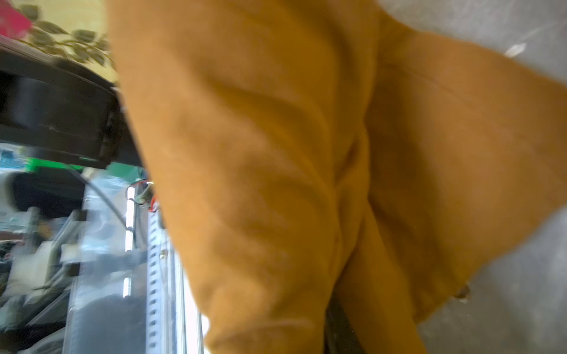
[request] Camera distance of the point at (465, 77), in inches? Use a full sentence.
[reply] The camera sees the point at (465, 77) at a depth of 3.4 inches.
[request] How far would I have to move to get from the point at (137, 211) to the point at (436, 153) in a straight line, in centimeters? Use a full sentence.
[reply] The estimated distance from the point at (436, 153) to the point at (137, 211) is 39.1 centimeters.
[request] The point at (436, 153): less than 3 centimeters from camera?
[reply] No
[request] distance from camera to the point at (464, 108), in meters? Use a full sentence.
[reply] The point at (464, 108) is at a depth of 0.083 meters.
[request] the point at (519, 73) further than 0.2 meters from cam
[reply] No
